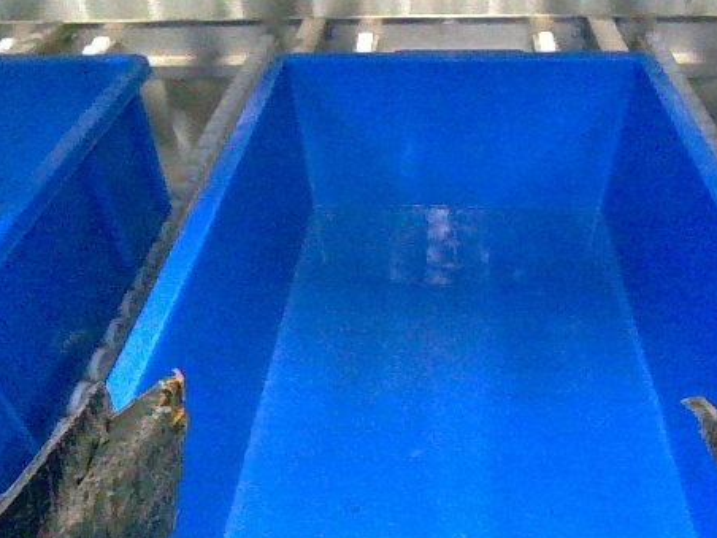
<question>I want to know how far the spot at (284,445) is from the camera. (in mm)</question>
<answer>497</answer>
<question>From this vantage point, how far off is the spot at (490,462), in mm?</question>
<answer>469</answer>
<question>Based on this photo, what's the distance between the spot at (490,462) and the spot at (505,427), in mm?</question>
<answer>33</answer>
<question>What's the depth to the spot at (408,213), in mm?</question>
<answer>715</answer>
